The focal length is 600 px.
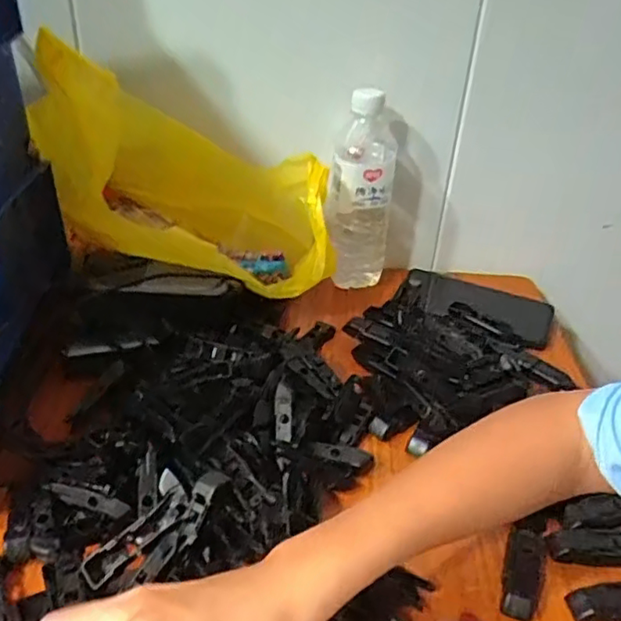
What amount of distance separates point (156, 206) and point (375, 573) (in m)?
0.513

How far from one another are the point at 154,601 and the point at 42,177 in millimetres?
455

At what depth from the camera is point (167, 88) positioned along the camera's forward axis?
0.720 metres

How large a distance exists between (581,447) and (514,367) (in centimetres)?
22.2

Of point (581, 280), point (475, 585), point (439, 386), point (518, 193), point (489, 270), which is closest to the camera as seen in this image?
point (475, 585)

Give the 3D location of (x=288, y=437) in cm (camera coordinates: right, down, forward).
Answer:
(-1.6, 9.5, 45.3)

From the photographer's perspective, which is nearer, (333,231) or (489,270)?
(333,231)

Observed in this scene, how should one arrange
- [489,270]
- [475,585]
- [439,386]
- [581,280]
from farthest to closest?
[489,270]
[581,280]
[439,386]
[475,585]

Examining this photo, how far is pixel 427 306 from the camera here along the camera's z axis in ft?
2.038

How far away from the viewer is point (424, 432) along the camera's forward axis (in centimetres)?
48.6

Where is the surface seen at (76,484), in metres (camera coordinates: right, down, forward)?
(-0.161, 0.119, 0.414)

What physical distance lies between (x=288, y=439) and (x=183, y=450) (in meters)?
0.080

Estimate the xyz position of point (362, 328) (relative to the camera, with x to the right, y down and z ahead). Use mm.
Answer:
(51, 18, 587)

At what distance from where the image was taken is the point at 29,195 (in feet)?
1.869

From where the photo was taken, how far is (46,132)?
1.767ft

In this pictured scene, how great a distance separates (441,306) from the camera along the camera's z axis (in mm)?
623

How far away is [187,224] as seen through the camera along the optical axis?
0.695m

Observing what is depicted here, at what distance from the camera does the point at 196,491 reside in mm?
387

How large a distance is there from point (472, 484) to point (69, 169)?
424 millimetres

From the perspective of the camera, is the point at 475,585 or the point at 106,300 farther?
the point at 106,300

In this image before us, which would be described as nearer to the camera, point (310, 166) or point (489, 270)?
point (310, 166)

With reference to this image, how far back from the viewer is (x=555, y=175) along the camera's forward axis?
0.538 meters

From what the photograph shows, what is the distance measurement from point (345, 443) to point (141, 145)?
0.369m
